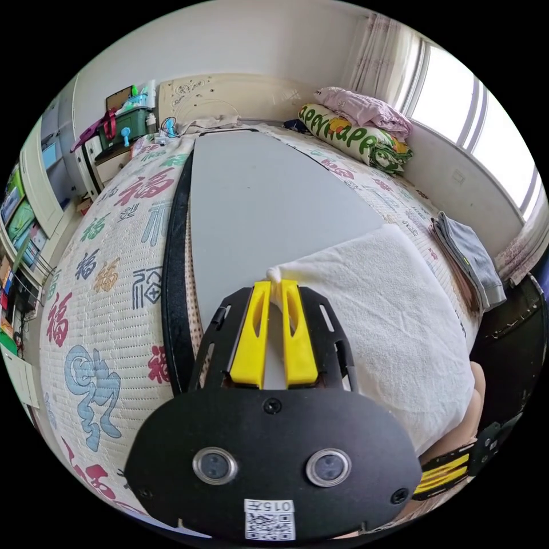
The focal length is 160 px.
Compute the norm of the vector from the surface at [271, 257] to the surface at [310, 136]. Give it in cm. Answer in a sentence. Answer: The vector from the surface at [271, 257] to the surface at [310, 136] has a length of 152 cm.
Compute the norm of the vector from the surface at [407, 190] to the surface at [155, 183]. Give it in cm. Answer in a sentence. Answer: The vector from the surface at [407, 190] to the surface at [155, 183] has a length of 141 cm.
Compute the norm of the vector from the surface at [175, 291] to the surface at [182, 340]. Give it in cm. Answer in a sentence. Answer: The vector from the surface at [175, 291] to the surface at [182, 340] has a length of 7 cm.
